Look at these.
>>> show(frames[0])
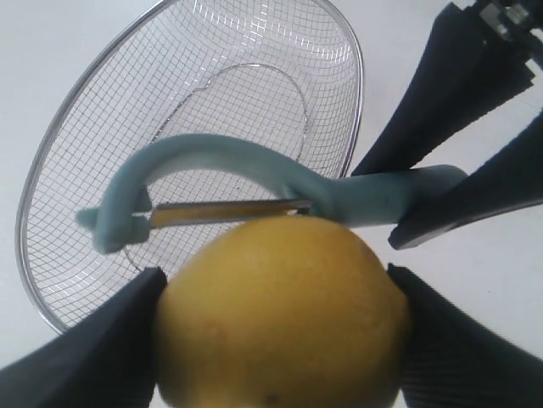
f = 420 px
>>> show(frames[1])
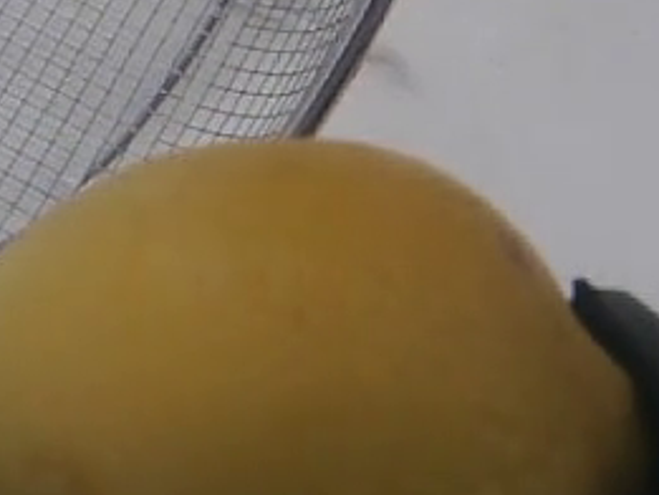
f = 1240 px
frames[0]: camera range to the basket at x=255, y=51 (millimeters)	376
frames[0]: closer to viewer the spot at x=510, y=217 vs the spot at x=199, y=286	spot at x=199, y=286
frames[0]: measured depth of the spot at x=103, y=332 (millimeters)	82
